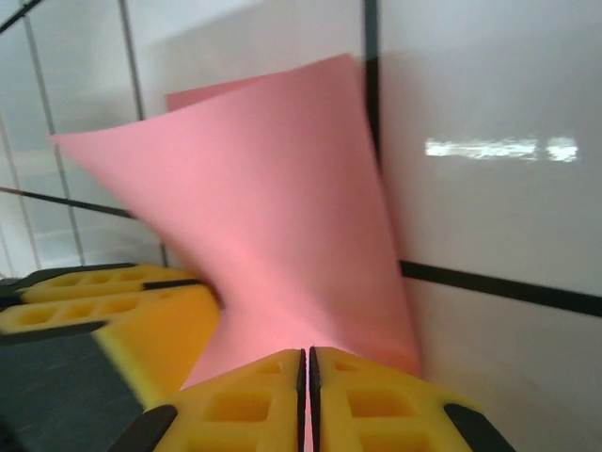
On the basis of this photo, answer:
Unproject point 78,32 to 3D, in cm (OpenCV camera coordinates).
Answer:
(-9.6, -8.5, 15.8)

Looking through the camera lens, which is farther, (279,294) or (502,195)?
(279,294)

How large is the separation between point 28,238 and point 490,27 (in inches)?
13.56

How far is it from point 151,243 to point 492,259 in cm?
13.6

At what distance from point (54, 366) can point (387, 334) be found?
0.089 m

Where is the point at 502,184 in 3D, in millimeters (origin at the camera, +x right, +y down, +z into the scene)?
(38, -9, 68)

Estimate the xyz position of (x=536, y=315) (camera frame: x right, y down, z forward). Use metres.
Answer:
(0.045, 0.016, 0.070)

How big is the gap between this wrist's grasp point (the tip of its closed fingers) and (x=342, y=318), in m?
0.015

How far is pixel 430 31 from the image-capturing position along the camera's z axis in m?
0.070

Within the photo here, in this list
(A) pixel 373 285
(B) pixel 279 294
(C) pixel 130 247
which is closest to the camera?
(A) pixel 373 285

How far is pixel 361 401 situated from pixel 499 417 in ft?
0.111

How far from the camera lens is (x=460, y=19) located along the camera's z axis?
66 mm

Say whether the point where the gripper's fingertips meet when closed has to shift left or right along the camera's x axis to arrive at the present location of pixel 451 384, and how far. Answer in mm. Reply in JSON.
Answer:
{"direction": "right", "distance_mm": 33}

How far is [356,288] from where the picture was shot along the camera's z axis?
0.094 metres

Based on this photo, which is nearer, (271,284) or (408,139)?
(408,139)

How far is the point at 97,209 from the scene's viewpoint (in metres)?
0.193

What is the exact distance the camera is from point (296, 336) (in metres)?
0.115

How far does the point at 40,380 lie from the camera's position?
0.098 metres

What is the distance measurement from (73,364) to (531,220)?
0.379 ft

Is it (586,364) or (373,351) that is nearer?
(586,364)

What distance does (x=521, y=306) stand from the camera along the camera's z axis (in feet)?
0.235

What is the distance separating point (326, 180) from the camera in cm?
8.8

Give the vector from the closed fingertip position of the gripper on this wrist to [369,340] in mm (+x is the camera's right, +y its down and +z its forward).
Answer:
(16, -6, 3)

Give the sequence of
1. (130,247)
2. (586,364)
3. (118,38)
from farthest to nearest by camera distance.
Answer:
(130,247) → (118,38) → (586,364)

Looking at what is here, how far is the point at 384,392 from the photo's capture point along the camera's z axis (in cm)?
6.9

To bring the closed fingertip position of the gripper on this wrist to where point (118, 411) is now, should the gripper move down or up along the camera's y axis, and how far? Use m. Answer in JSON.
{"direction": "down", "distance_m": 0.018}

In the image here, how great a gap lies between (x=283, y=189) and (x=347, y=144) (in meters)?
0.020
